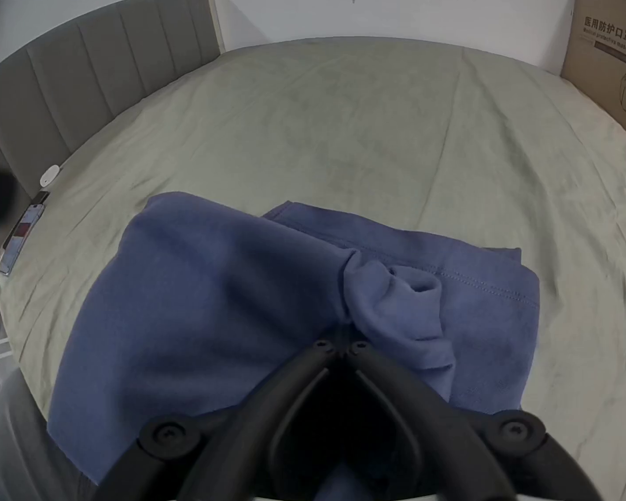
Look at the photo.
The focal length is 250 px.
- range to the point at (242,379): 10.8cm
- depth of the point at (556,223): 13.3cm
- depth reading for the point at (502,282): 11.1cm
- farther from camera (the point at (277,316) vs the point at (318,21)): The point at (318,21)
- farther object (the point at (314,292) | the point at (380,384)): The point at (314,292)
